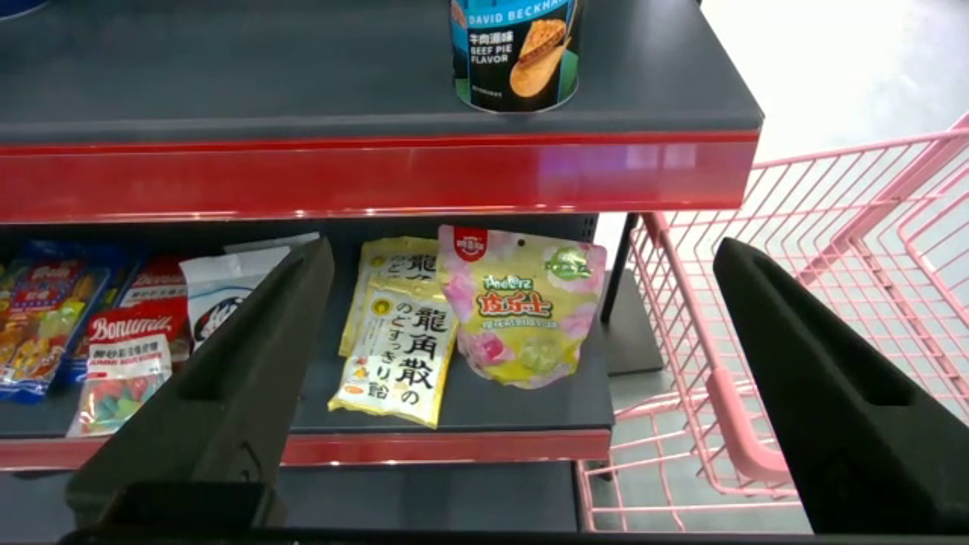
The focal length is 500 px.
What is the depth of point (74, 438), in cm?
58.3
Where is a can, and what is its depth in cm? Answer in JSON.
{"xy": [517, 37], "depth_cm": 22.4}
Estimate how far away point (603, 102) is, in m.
0.258
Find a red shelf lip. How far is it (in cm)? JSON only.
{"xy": [489, 447], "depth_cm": 60.0}
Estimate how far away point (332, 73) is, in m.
0.286
